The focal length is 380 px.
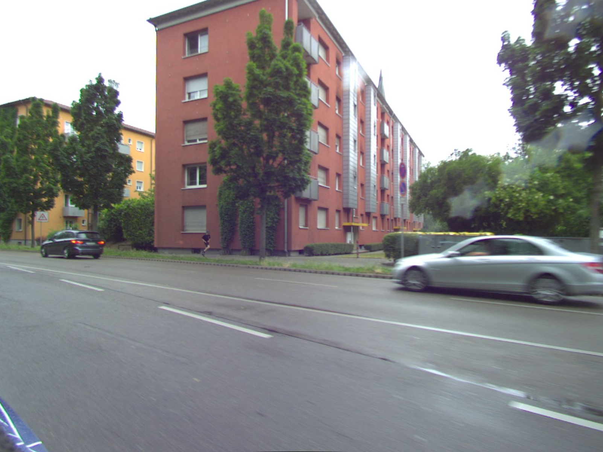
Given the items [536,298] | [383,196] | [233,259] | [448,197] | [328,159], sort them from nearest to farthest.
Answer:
[536,298]
[233,259]
[448,197]
[328,159]
[383,196]

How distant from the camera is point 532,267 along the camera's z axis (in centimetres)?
778

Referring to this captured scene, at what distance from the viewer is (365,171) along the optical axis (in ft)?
112

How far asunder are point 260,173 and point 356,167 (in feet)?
44.3

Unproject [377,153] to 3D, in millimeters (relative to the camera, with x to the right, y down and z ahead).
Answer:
(7734, -7141, 38324)

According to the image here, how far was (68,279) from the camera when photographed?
11421 mm

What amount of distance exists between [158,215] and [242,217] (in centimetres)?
685

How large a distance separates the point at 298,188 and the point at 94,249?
1148 centimetres

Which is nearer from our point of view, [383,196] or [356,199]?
[356,199]

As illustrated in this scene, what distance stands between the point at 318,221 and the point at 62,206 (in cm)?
3412

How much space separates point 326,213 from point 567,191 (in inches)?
537

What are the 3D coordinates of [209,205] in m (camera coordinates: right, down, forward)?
(-5.68, -1.26, 23.12)

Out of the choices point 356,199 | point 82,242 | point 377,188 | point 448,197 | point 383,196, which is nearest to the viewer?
point 82,242

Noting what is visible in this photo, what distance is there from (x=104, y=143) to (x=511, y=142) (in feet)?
109

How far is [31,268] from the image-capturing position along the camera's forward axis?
49.6ft

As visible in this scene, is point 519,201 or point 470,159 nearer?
point 519,201

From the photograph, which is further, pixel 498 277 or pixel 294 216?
pixel 294 216

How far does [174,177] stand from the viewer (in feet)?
79.9

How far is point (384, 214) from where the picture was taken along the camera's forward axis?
39232mm

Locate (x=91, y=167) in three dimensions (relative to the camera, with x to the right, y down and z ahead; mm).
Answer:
(-13252, -3575, 23719)

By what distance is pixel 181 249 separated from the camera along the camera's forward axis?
2425 cm

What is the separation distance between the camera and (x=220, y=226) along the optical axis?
2264cm

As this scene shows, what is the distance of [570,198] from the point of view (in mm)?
18790
